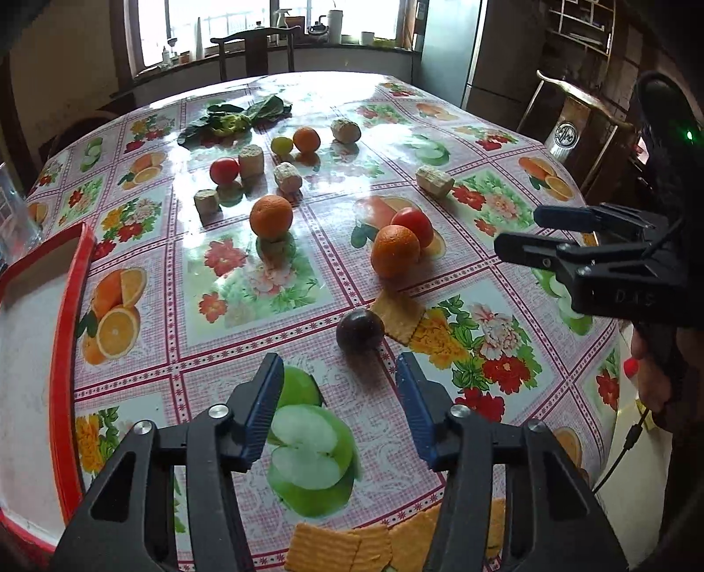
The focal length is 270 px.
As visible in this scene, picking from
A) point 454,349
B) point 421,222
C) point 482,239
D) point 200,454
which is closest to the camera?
point 200,454

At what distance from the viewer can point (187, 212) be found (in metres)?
0.229

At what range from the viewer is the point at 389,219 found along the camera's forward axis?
0.230 metres

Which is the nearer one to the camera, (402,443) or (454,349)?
(402,443)

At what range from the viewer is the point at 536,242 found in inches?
4.61

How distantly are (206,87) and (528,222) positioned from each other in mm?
600

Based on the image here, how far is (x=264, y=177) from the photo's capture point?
0.868 feet

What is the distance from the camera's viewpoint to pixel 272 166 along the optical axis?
27.9 cm

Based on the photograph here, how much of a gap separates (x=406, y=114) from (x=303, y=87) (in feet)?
0.682

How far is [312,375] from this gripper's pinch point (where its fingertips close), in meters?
0.026

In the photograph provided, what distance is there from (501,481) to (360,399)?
10.3 centimetres

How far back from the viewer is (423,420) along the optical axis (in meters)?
0.074

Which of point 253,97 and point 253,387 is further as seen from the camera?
point 253,97

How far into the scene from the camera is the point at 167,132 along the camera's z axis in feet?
1.074

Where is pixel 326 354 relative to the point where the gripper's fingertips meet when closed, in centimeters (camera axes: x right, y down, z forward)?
(-0.7, 0.4, 2.4)

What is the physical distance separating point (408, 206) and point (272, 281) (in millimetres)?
147

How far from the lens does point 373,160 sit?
0.981 ft

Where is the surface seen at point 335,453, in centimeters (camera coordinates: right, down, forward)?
(-0.1, 8.5, 12.2)

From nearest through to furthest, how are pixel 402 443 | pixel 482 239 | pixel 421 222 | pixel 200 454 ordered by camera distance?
pixel 200 454, pixel 402 443, pixel 421 222, pixel 482 239

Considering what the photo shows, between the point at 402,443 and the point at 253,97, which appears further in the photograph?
the point at 253,97

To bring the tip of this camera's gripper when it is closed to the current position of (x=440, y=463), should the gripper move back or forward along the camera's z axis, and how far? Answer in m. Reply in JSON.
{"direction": "back", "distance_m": 0.071}

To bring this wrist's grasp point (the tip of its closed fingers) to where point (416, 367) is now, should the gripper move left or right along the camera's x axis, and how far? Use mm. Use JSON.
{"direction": "right", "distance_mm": 31}

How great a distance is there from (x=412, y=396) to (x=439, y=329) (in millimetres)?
91

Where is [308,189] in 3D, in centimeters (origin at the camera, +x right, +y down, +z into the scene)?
(-2.9, -9.7, 25.3)

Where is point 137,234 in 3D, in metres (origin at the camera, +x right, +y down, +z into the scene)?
(-0.197, -0.053, 0.210)

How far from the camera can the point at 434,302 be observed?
0.181m

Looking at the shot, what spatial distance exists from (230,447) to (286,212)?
6.47 inches
